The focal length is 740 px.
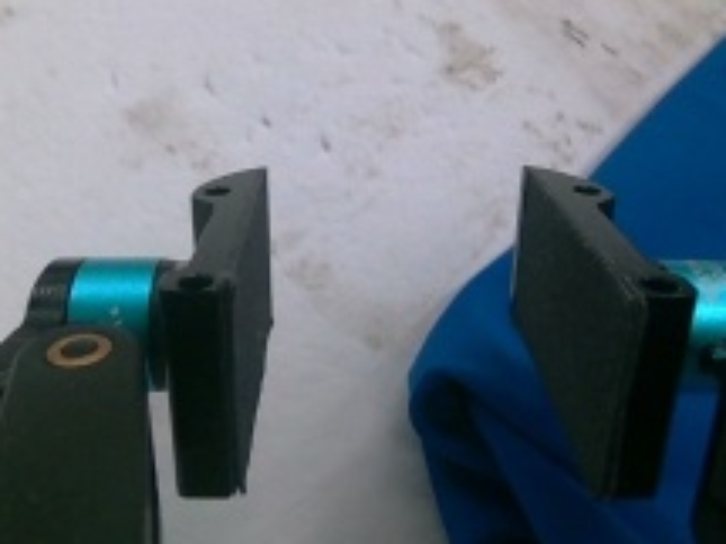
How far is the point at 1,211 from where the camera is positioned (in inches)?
5.53

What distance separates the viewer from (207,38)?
0.554 feet

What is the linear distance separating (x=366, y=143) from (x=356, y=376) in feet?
0.17

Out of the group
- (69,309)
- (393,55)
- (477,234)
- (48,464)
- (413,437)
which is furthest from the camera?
(393,55)

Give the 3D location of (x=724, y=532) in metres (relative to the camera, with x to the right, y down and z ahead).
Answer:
(0.035, 0.025, 0.075)

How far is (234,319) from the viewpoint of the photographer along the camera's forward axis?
7.9 cm

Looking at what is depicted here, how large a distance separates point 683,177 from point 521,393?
2.84 inches

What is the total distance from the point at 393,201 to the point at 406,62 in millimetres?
40

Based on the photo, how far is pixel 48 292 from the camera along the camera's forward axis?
82 millimetres

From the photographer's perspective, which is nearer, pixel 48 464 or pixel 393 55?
pixel 48 464

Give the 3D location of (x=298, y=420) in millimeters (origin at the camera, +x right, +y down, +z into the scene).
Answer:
(-11, 26, 129)

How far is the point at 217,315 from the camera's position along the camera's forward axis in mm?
77

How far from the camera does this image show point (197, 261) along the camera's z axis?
3.20 inches

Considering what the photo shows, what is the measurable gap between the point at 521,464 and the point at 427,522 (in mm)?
26

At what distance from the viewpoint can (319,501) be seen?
0.403 feet

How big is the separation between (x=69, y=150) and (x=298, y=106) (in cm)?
5.0

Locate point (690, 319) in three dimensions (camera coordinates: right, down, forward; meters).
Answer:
(0.032, 0.005, 0.074)

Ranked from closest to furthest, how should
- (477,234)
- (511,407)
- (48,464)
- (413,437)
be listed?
(48,464), (511,407), (413,437), (477,234)

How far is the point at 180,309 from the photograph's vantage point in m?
0.08

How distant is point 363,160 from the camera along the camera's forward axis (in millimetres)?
157

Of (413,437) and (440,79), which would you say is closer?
(413,437)

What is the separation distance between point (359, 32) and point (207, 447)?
0.403 feet
